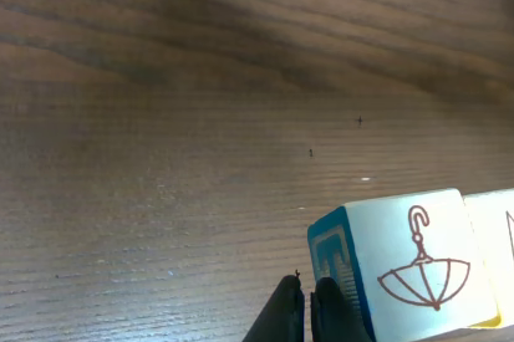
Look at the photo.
Query: What width must the gripper clear to close on the block located at 395,249? A rough figure will do.
Result: roughly 3 centimetres
